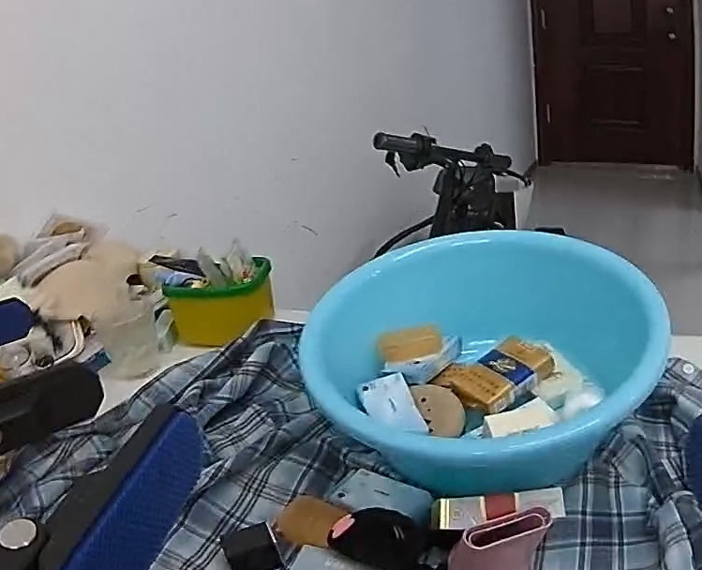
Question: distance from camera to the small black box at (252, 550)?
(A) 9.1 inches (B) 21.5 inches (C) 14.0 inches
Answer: (C)

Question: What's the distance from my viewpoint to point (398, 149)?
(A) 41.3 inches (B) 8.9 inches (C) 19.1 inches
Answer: (A)

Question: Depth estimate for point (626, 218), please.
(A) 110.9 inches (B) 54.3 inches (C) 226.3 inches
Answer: (A)

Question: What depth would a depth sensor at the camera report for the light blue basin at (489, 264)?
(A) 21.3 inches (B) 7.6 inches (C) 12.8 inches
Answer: (A)

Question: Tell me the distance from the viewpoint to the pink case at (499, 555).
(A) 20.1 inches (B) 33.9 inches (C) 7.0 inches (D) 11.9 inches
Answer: (D)

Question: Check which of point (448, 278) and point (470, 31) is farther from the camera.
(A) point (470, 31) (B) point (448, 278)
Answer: (A)

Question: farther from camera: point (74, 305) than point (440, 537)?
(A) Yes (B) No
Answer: (A)

